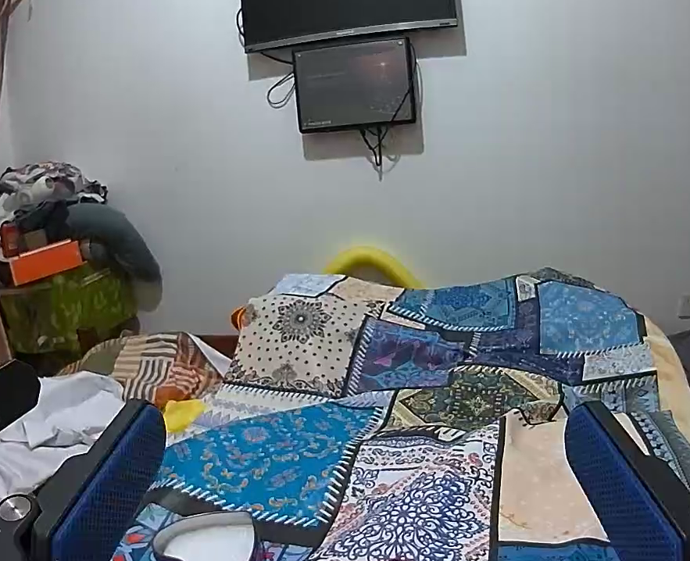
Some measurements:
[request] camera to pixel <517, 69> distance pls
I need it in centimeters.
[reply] 141.9cm
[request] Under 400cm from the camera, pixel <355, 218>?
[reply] yes
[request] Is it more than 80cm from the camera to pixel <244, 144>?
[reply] yes
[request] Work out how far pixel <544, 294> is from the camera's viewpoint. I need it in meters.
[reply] 0.924m
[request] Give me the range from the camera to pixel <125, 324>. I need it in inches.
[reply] 75.1in
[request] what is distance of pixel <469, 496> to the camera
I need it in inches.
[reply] 15.3in
